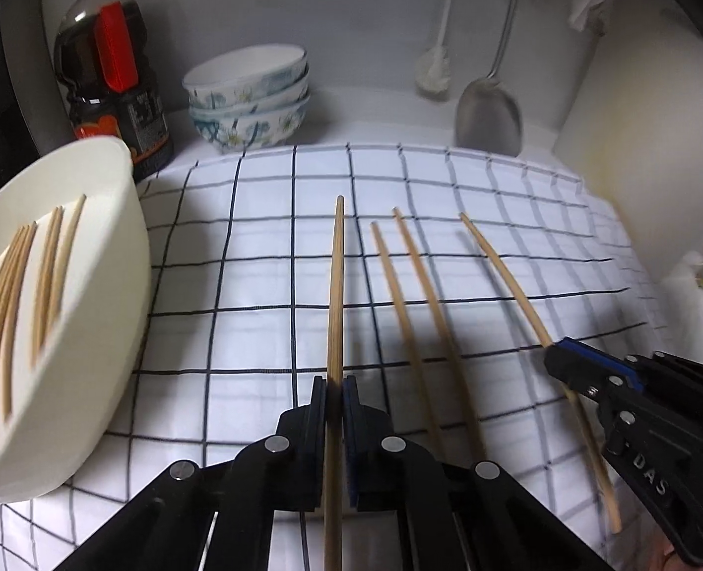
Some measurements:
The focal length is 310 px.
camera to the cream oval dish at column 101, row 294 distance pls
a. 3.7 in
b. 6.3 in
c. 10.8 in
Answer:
a
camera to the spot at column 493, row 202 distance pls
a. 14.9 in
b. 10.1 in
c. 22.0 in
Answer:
b
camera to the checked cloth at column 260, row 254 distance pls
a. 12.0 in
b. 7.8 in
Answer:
b
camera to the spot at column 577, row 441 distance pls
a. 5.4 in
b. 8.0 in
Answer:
a
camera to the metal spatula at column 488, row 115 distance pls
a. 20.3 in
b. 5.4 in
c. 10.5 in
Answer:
c
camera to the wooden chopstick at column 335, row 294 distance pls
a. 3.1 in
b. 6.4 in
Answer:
b
